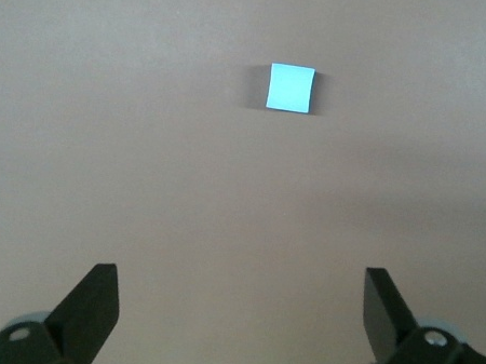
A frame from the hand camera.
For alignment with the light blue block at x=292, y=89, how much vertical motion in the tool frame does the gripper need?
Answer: 8.6 centimetres up
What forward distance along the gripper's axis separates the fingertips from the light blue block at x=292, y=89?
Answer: 42.3 centimetres
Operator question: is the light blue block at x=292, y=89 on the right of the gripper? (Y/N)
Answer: Y
